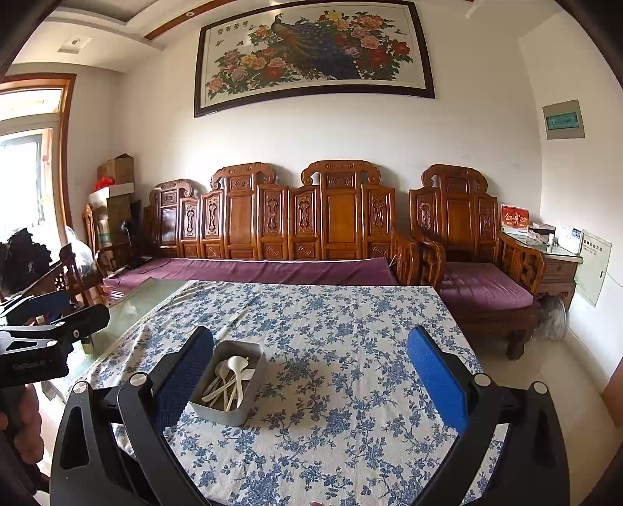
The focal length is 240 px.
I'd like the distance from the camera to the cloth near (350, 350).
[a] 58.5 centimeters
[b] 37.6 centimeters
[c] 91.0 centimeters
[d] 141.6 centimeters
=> a
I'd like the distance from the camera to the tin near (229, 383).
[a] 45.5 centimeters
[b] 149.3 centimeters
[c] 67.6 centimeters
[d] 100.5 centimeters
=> a
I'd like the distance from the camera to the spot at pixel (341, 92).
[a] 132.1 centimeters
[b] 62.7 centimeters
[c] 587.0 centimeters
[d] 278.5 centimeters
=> a
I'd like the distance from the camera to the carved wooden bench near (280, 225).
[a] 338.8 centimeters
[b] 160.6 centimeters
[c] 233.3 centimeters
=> b
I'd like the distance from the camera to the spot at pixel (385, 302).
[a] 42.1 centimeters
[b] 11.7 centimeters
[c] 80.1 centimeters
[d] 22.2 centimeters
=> c
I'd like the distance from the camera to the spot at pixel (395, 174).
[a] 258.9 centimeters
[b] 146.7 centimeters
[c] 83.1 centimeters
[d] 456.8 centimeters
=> b
